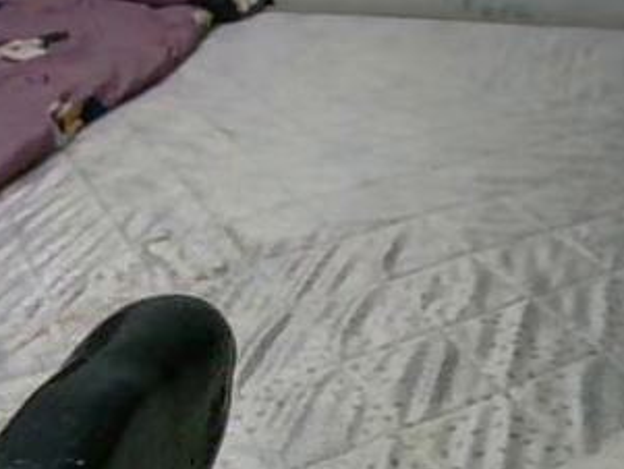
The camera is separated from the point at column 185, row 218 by 0.97 metres.
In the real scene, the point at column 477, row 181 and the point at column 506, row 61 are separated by 0.44 metres, point to point.
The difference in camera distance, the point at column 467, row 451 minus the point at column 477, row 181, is -0.38 metres.
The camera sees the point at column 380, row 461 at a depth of 0.61 metres.
